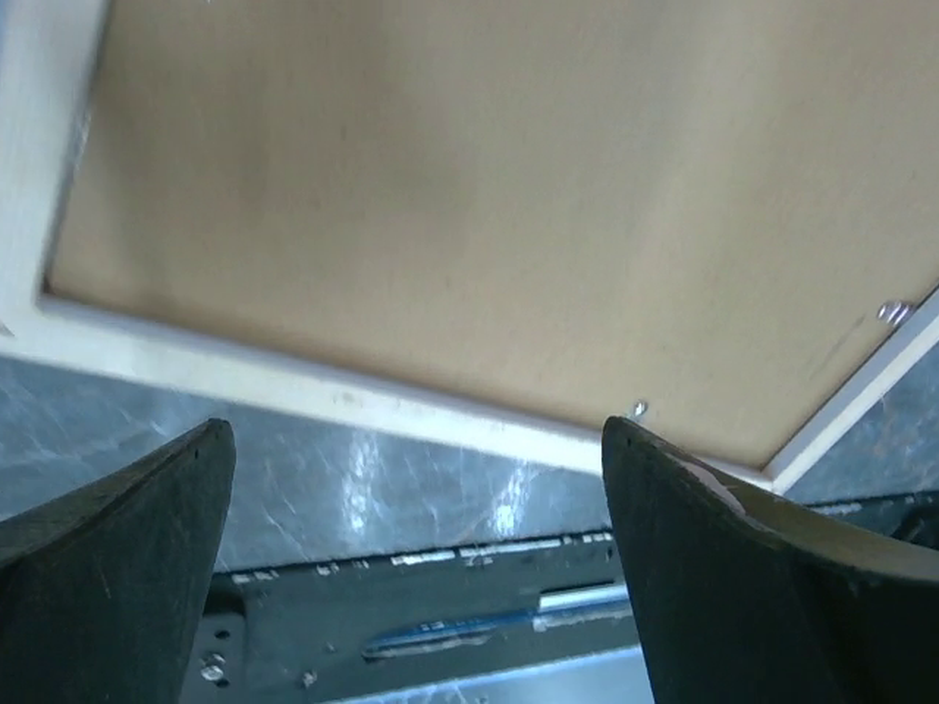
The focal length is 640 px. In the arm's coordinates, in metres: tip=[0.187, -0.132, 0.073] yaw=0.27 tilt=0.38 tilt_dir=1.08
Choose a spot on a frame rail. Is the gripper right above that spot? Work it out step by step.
Frame rail: at (276, 379)
Where the gripper would land: (361, 299)
Error right in the picture ≈ -0.029 m
Error up in the picture ≈ -0.023 m
Picture right, in the arm's axes = (cos(yaw), sin(yaw)) = (cos(0.27), sin(0.27)) = (0.964, 0.267)
Picture up, in the arm's axes = (-sin(yaw), cos(yaw)) = (-0.267, 0.964)
Move = error right · picture right + error up · picture up = -0.029 · (0.964, 0.267) + (-0.023) · (-0.267, 0.964) = (-0.022, -0.030) m
New position = tip + move = (0.187, -0.132) + (-0.022, -0.030) = (0.165, -0.162) m
Length of the move = √((-0.022)² + (-0.030)²) = 0.037 m
Lined up (within 0.02 m)? 0.037 ≥ 0.02, so no
